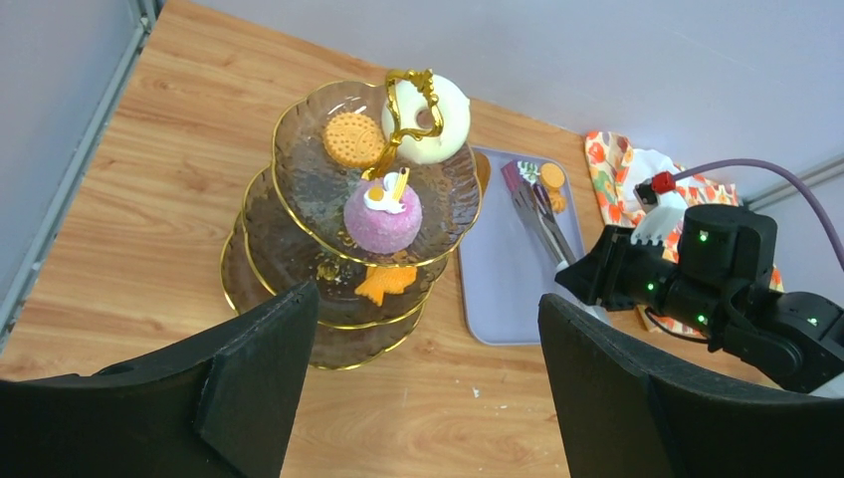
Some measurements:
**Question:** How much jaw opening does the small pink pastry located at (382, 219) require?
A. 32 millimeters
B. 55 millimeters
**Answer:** B

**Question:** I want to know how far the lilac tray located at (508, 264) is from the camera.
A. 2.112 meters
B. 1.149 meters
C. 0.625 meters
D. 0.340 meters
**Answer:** C

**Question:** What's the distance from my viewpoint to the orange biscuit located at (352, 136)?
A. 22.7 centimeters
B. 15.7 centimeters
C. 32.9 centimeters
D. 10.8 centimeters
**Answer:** C

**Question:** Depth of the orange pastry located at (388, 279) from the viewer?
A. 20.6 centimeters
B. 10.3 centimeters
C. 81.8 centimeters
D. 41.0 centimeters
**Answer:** D

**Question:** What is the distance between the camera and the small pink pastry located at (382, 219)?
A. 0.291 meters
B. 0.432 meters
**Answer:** A

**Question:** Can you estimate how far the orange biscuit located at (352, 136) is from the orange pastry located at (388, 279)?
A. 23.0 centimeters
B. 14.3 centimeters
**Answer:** B

